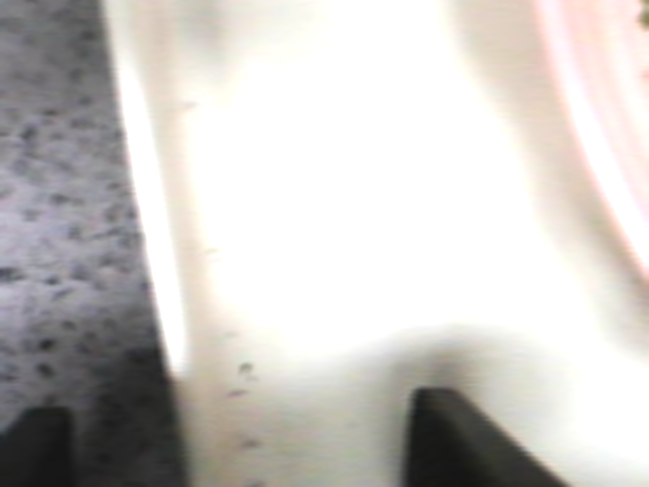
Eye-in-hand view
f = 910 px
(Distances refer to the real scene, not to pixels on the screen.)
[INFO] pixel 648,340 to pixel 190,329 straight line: 6 centimetres
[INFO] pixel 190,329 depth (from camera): 12 centimetres
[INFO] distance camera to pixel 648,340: 13 centimetres
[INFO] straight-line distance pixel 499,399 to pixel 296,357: 3 centimetres
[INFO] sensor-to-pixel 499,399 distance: 13 centimetres
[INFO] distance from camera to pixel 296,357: 13 centimetres
